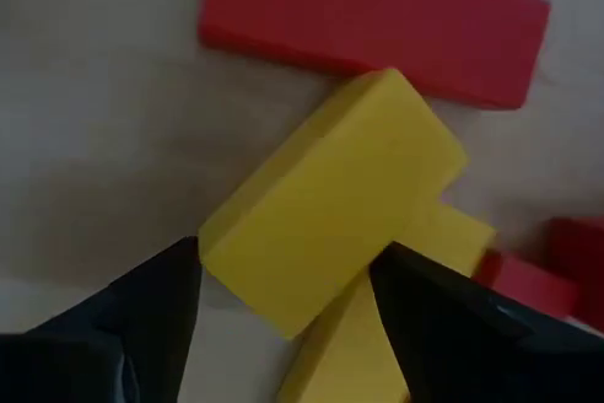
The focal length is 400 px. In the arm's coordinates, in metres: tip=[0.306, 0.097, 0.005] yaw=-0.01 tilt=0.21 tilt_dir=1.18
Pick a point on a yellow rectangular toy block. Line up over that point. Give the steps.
Yellow rectangular toy block: pixel (330, 211)
Where the gripper would land: (286, 251)
Offset right in the picture ≈ 0.006 m
Offset up in the picture ≈ 0.016 m
Picture right, in the arm's axes = (cos(yaw), sin(yaw)) = (cos(-0.01), sin(-0.01)) = (1.000, -0.010)
Picture up, in the arm's axes = (-sin(yaw), cos(yaw)) = (0.010, 1.000)
Move = offset right × picture right + offset up × picture up = 0.006 × (1.000, -0.010) + 0.016 × (0.010, 1.000) = (0.006, 0.016) m
Target = tip + move = (0.306, 0.097) + (0.006, 0.016) = (0.312, 0.113) m
Distance to move = √(0.006² + 0.016²) = 0.017 m
Lined up already (within 0.02 m)? 0.017 < 0.02, so yes
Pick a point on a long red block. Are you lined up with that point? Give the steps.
Long red block: pixel (375, 16)
Where the gripper would land: (286, 251)
Offset right in the picture ≈ 0.020 m
Offset up in the picture ≈ 0.060 m
Picture right, in the arm's axes = (cos(yaw), sin(yaw)) = (cos(-0.01), sin(-0.01)) = (1.000, -0.010)
Picture up, in the arm's axes = (-sin(yaw), cos(yaw)) = (0.010, 1.000)
Move = offset right × picture right + offset up × picture up = 0.020 × (1.000, -0.010) + 0.060 × (0.010, 1.000) = (0.021, 0.060) m
Target = tip + move = (0.306, 0.097) + (0.021, 0.060) = (0.327, 0.157) m
Distance to move = √(0.021² + 0.060²) = 0.064 m
Lined up (within 0.02 m)? 0.064 ≥ 0.02, so no
